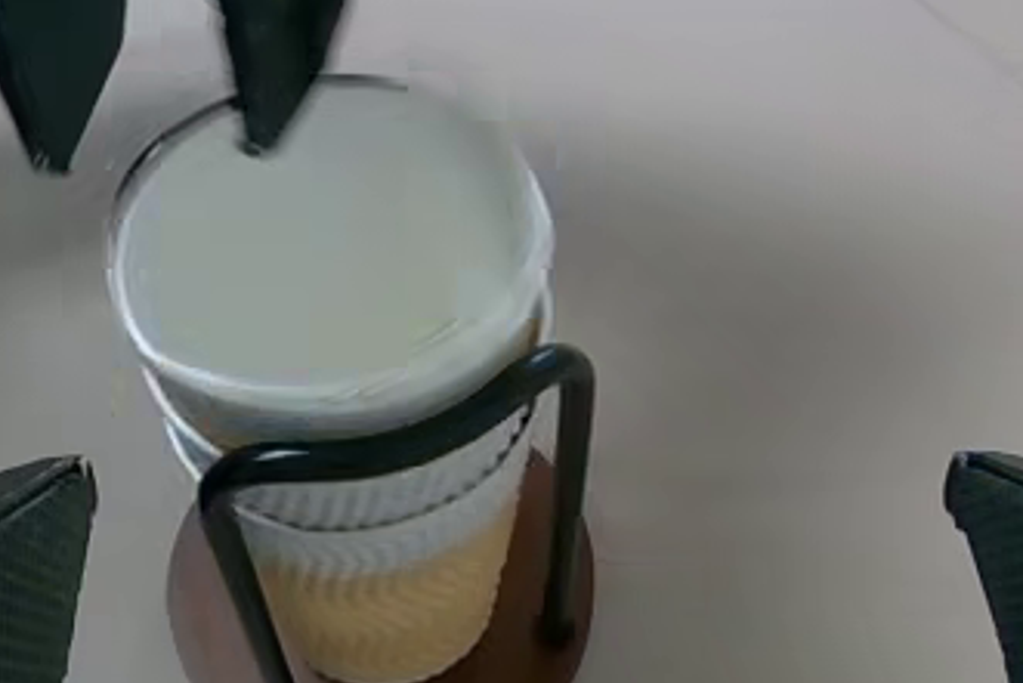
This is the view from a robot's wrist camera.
breadth of the top cup at pixel (329, 288) = 7 cm
range to the top cup at pixel (329, 288) = 20 cm
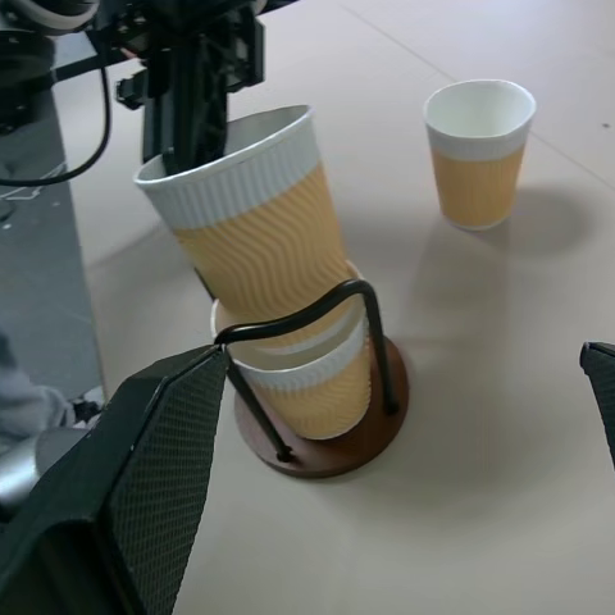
range to the top cup at pixel (478, 121) = 37 cm
